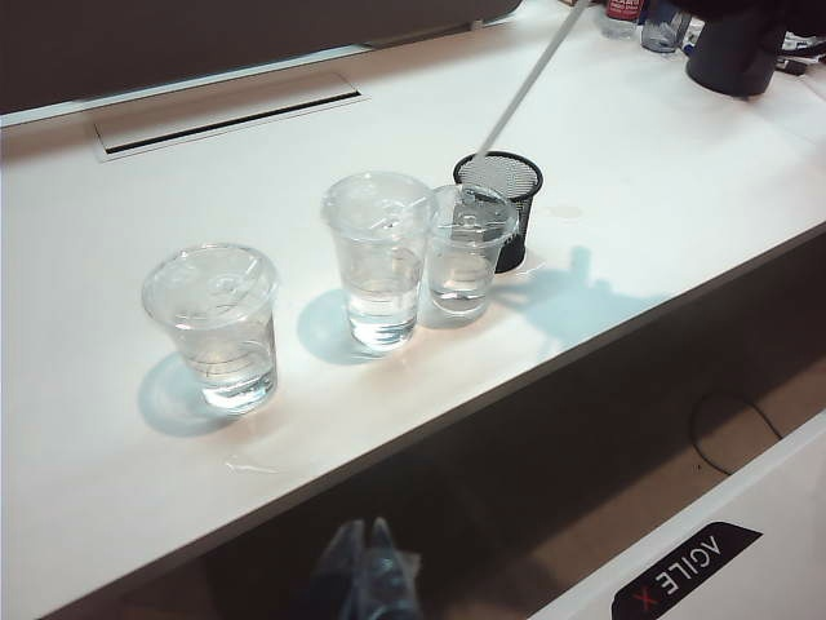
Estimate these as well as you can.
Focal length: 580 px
[request] In this picture, the cup seen at (211, 293) is left of the gripper or right?
[reply] left
[request] Tell me the distance between the camera and the cup seen at (211, 293). Give it in mm.
[reply] 435 mm
